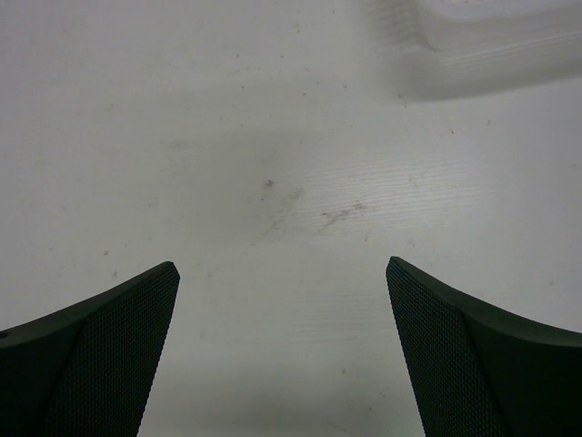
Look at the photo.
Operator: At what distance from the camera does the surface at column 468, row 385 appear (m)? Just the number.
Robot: 0.082
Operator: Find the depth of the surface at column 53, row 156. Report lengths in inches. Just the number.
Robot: 16.7
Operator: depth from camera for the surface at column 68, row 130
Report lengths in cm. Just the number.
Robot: 42.7
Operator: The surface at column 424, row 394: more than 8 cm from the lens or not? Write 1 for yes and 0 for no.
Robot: 1
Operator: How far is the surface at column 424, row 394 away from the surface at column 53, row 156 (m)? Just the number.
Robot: 0.473
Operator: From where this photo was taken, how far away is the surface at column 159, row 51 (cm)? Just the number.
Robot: 42.8
